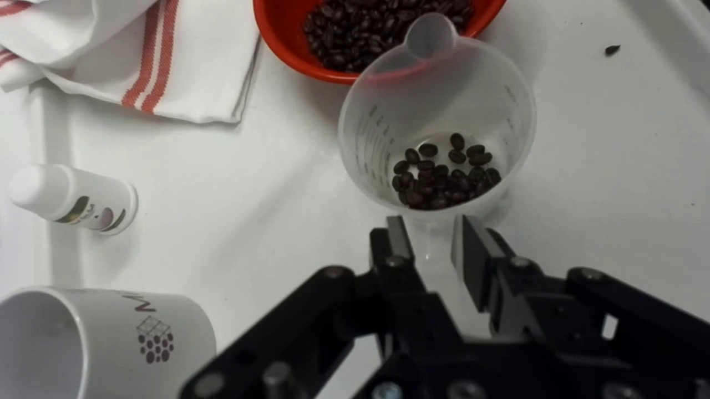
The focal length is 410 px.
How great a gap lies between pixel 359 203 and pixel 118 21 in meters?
0.22

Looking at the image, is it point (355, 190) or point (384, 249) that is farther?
point (355, 190)

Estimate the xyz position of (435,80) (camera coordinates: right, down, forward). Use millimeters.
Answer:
(41, -59, 203)

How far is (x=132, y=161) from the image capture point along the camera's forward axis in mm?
328

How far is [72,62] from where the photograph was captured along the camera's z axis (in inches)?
11.58

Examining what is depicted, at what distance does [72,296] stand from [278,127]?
0.17 m

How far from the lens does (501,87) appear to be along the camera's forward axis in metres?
0.19

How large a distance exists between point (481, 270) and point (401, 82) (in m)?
0.10

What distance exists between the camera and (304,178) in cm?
28.4

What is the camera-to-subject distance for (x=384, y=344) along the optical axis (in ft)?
0.40

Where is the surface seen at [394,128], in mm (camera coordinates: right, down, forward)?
(22, -39, 223)

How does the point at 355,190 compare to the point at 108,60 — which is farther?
the point at 108,60

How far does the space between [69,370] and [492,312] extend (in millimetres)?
226

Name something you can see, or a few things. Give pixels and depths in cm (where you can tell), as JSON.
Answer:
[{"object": "red bowl", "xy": [285, 42], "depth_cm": 26.7}, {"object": "clear jar", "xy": [444, 105]}]

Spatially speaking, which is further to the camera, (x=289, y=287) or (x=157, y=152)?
(x=157, y=152)

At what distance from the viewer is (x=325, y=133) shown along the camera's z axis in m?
0.29

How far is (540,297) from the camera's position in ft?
0.34

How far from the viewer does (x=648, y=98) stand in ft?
0.78
